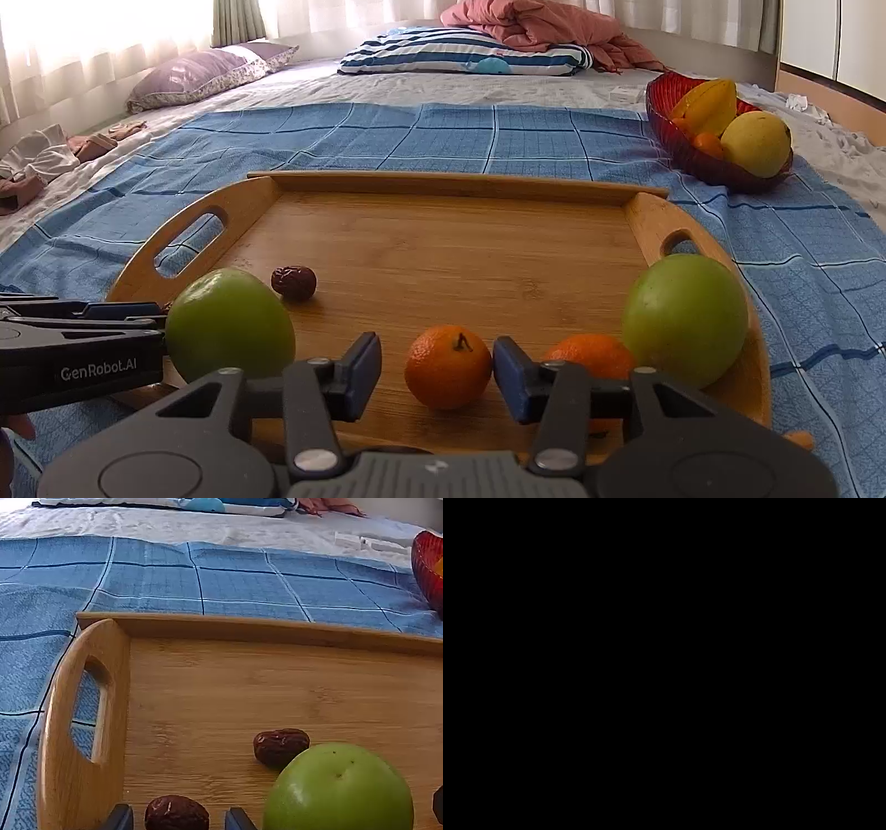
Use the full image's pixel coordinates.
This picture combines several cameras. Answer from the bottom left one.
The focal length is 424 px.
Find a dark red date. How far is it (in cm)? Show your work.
Pixel: (176, 820)
Endpoints: (144, 821), (209, 821)
Size in the image = 209 - 144 = 65 px
Actual size ≈ 2.6 cm
Depth = focal length × actual size / size in the image = 424 × 2.6 / 65 = 17.0 cm
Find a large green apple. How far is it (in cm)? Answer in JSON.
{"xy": [339, 805], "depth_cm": 12.6}
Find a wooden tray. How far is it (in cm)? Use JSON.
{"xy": [296, 674], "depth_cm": 29.6}
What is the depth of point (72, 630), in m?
0.328
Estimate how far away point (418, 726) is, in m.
0.256
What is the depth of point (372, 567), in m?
0.586
